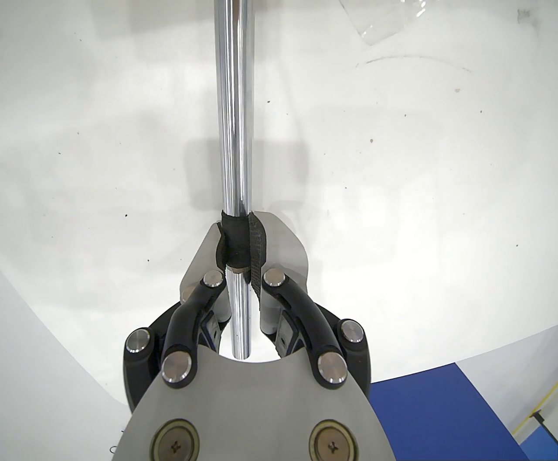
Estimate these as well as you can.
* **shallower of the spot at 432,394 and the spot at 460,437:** The spot at 460,437.
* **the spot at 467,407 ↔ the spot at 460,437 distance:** 6.1 centimetres.
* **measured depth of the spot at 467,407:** 36.4 centimetres.
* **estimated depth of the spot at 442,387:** 40.8 centimetres.
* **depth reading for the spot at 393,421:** 38.6 centimetres.
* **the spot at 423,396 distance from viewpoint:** 40.7 centimetres.
